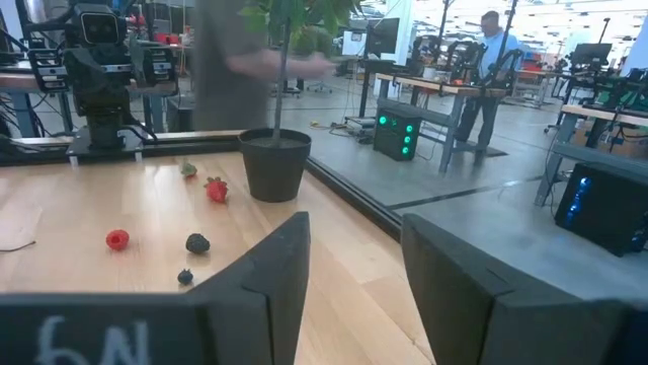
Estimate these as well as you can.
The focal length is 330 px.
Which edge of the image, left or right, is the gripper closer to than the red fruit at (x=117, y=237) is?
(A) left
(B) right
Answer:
B
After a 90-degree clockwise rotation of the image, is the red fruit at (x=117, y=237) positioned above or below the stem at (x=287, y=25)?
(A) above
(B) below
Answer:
A
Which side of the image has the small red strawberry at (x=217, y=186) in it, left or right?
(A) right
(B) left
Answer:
B
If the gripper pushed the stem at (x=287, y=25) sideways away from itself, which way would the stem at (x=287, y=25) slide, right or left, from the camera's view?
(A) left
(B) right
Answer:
A
